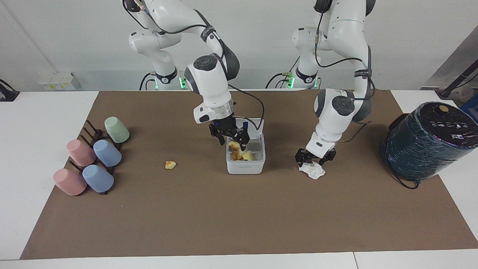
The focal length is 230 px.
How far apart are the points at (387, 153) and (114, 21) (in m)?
1.786
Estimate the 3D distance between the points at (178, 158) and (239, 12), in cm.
110.3
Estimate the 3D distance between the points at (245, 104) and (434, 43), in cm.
171.8
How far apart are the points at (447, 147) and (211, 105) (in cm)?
79.2
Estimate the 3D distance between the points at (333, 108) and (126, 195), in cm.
81.3
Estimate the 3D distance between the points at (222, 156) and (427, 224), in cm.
82.5
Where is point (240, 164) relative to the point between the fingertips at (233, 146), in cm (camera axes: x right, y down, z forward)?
2.8, 7.0, 1.9
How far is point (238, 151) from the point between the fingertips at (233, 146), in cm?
11.4
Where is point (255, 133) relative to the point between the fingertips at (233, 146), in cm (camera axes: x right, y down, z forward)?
9.1, -4.9, 7.4
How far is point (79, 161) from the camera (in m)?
0.916
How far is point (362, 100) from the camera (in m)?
0.745
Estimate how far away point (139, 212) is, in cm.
85.7
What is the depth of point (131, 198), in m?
0.885
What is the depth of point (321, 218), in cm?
85.6
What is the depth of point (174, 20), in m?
0.713
